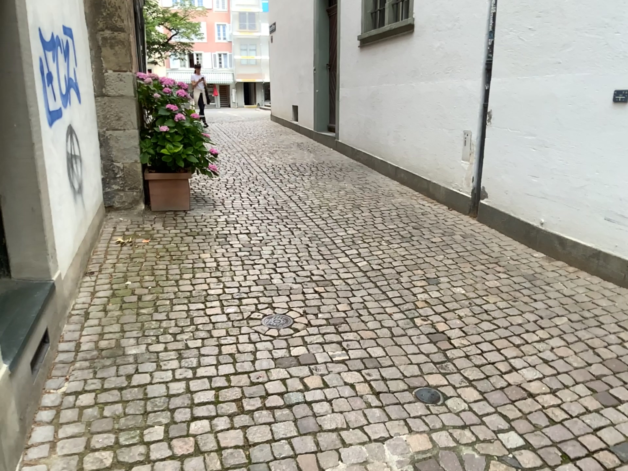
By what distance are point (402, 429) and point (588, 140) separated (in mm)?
2529

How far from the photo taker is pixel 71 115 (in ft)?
11.8

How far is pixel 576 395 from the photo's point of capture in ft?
7.89

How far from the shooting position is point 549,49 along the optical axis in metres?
3.87

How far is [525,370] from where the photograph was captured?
8.55ft

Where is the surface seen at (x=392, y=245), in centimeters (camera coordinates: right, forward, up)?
(70, 439, -8)

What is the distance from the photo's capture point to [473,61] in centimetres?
490

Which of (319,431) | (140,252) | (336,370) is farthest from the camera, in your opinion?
(140,252)

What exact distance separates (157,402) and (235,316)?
90 cm

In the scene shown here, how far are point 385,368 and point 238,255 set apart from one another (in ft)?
6.08

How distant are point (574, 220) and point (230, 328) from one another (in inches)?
101

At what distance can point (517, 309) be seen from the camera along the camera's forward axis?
321cm

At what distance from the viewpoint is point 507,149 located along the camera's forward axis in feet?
14.6

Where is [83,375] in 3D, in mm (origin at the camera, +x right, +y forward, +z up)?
(-1061, 2457, -657)

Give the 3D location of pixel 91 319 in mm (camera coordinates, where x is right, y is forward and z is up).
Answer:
(-1255, 3004, -479)

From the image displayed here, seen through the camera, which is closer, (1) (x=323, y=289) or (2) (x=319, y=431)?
(2) (x=319, y=431)

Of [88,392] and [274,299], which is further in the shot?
[274,299]

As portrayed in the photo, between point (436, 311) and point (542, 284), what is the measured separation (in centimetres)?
85

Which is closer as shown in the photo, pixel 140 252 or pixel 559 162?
pixel 559 162

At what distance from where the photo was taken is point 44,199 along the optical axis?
8.76ft

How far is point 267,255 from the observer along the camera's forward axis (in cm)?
416

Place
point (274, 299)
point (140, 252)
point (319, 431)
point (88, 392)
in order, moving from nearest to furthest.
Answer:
1. point (319, 431)
2. point (88, 392)
3. point (274, 299)
4. point (140, 252)

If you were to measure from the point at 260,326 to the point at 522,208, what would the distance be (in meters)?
2.52
